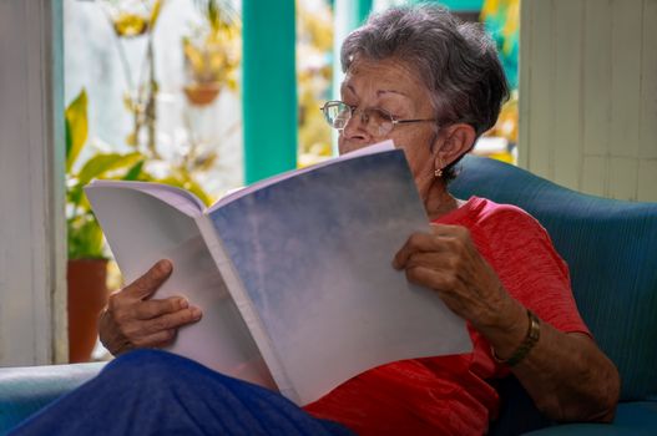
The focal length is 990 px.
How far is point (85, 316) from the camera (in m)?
3.488
